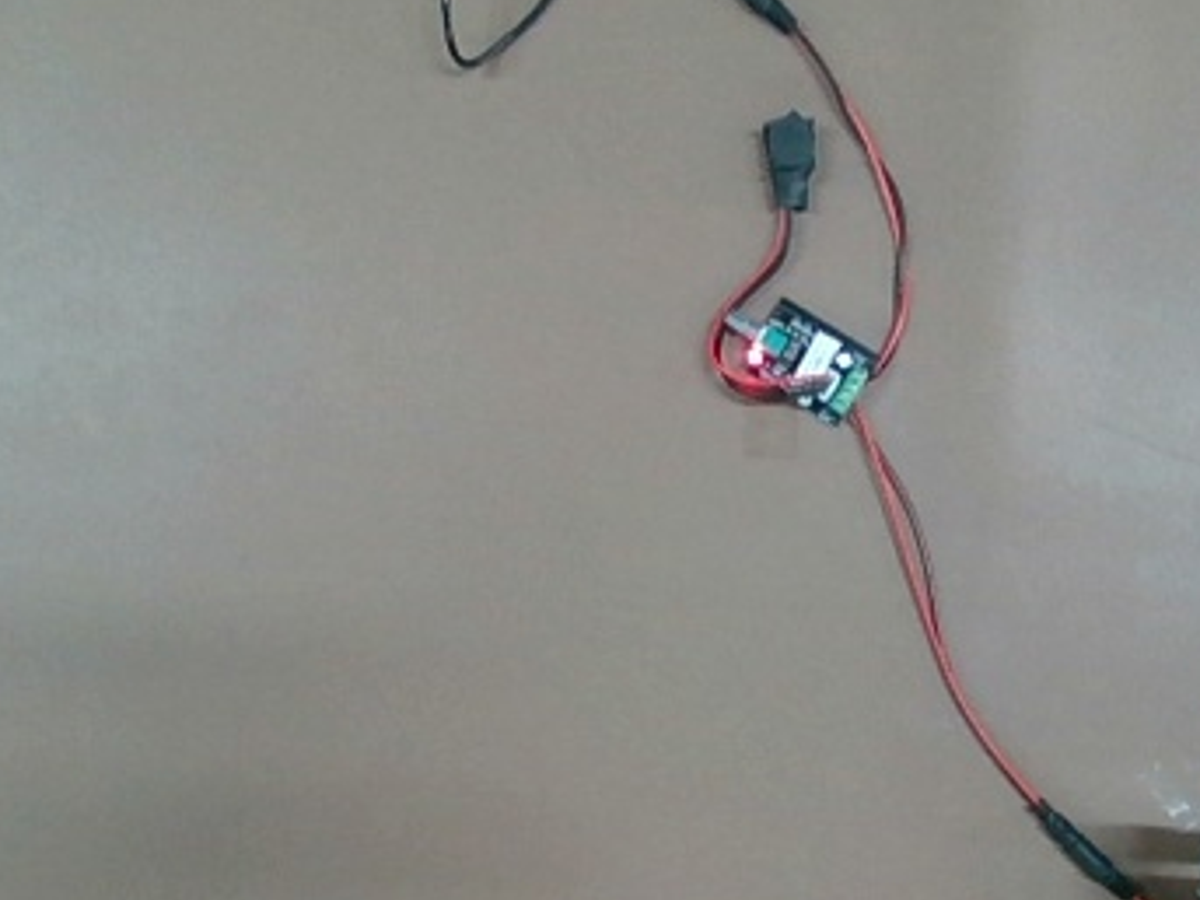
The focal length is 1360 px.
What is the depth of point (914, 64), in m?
0.57
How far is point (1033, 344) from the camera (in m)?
0.58
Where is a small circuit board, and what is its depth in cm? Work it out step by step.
Position in the image: (799, 355)
Edge pixels: (741, 319), (859, 394)
Span in the image = √((859 - 741)² + (394 - 319)²) = 140 px
Real span ≈ 5.9 cm
Depth = focal length × real span / span in the image = 1360 × 5.9 / 140 = 57.3 cm
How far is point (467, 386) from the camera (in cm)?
58.1
